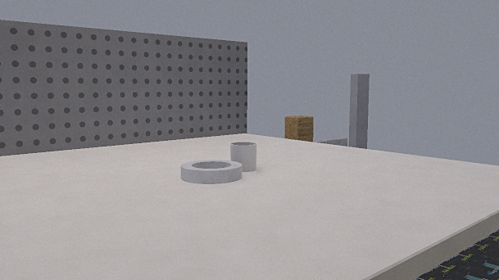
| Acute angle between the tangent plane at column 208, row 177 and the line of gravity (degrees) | 0 |
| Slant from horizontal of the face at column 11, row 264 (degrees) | 0 |
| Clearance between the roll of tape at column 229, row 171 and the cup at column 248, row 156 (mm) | 14 |
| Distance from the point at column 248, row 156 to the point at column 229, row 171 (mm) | 105 |
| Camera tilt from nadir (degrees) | 83 |
